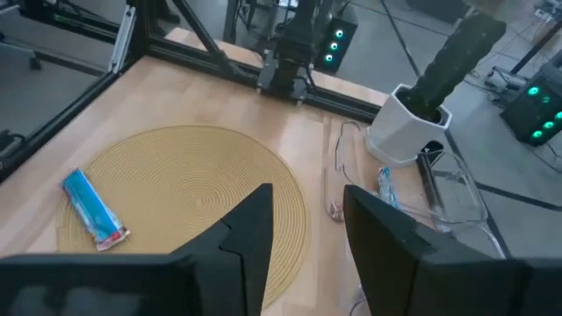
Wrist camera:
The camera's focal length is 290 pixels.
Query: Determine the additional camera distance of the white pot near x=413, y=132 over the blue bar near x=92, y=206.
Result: My estimate is 0.188 m.
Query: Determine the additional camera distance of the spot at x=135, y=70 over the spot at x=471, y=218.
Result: My estimate is 0.149 m.
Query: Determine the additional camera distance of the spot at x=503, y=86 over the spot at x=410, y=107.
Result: My estimate is 2.954 m.
